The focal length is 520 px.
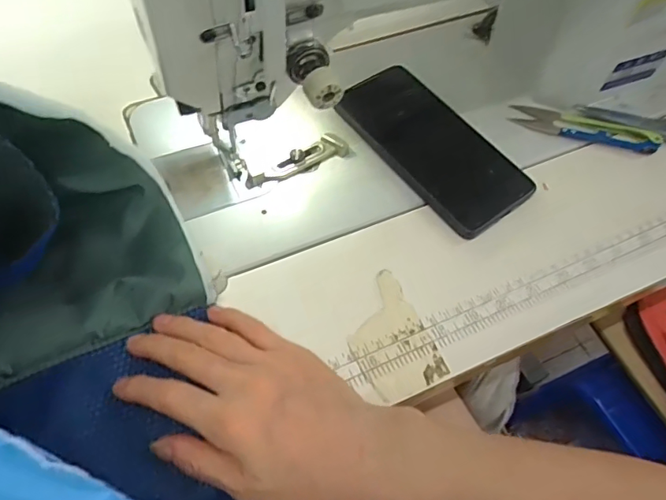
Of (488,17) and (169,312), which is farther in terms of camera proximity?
(488,17)

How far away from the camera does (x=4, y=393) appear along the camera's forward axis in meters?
0.293

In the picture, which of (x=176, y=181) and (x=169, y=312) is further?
(x=176, y=181)

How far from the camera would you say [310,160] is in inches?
15.72

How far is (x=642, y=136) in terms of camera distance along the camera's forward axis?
0.433 meters

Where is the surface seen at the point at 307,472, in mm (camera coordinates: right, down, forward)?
(-13, 110, 256)

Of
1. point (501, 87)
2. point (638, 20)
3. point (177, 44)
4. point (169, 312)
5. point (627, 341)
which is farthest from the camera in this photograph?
point (627, 341)

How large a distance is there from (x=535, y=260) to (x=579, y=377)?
301 millimetres

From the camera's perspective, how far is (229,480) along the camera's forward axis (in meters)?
0.265

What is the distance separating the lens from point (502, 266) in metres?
0.368

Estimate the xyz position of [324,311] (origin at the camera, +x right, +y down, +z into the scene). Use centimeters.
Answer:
(-0.6, 4.1, 34.5)

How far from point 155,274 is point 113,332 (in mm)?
43

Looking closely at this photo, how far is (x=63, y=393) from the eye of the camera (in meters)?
0.298

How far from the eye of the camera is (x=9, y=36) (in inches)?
20.46

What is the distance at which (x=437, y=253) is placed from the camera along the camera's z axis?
36.6 centimetres

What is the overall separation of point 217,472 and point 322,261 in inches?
5.95

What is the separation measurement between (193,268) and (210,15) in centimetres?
15.5

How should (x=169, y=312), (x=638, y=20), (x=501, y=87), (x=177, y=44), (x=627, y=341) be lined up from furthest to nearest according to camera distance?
1. (x=627, y=341)
2. (x=501, y=87)
3. (x=638, y=20)
4. (x=169, y=312)
5. (x=177, y=44)

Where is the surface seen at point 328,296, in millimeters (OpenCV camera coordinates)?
(-3, 32, 350)

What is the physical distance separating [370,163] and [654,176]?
226 millimetres

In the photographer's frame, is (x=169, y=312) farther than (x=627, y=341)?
No

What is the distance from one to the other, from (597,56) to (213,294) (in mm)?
342

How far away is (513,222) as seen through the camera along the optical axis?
1.246 ft
